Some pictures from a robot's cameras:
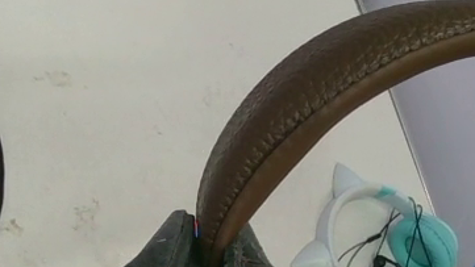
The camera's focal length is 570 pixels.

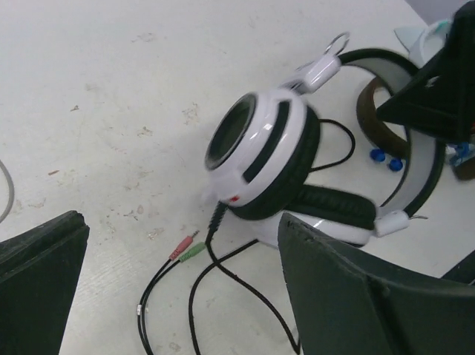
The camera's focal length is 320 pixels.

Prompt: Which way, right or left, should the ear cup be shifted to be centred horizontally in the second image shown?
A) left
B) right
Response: A)

